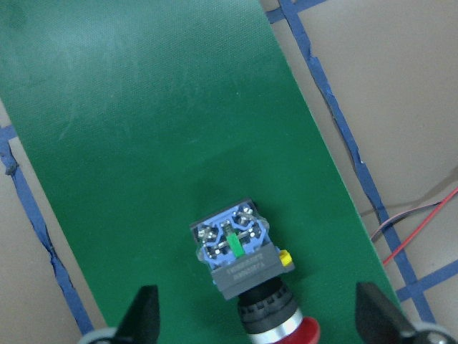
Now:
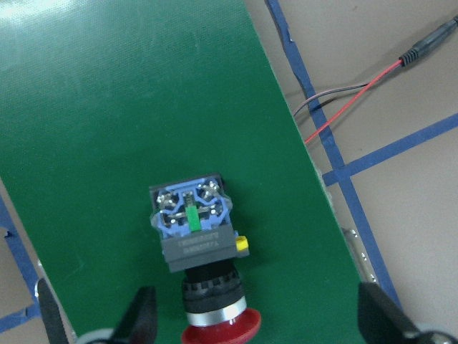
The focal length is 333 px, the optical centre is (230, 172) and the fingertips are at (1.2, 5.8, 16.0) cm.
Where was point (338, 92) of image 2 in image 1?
[409, 210]
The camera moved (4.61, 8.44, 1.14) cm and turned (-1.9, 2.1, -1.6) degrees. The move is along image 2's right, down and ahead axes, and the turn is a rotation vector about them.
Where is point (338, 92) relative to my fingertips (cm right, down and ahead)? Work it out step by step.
Match in image 1: (409, 210)
Lens distortion: small
Without the rotation = (409, 210) rotated by (1.9, -2.1, 1.6) degrees = (392, 203)
Disparity in y = 203 − 92 = 111 px
Pixels from centre = 203 − 172 = 31 px
Depth = (focal length × move down − pixels from centre × move ahead) / disparity = (333 × 8.44 − 31 × 1.14) / 111 = (2810.52 − 35.34) / 111 = 2775.18 / 111 = 25.0 cm
Right of the camera = (x − centre x) × depth / focal length = (338 − 230) × 25.0 / 333 = 8.1 cm
Down from the camera = (y − centre y) × depth / focal length = (92 − 172) × 25.0 / 333 = -6.0 cm
Offset = (right, down, depth) − fingertips = (8.1, -6.0, 25.0) − (1.2, 5.8, 16.0) = (6.9, -11.8, 9.0) cm
Between the fingers? no
